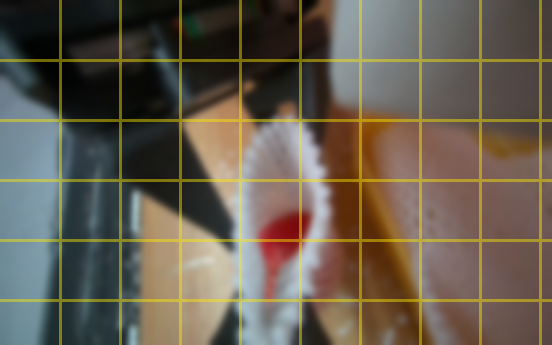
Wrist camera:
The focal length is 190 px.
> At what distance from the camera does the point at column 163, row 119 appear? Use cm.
~6.7 cm
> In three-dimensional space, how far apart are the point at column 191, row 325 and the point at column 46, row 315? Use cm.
~18.7 cm
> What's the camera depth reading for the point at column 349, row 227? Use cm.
~19.2 cm
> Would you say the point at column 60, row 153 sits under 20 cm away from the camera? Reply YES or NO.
NO
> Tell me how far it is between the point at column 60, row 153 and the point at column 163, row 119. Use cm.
~36.8 cm
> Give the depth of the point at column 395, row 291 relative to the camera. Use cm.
~17.0 cm
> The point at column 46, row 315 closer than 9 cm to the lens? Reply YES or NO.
NO
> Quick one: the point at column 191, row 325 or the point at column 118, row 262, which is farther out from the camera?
The point at column 118, row 262
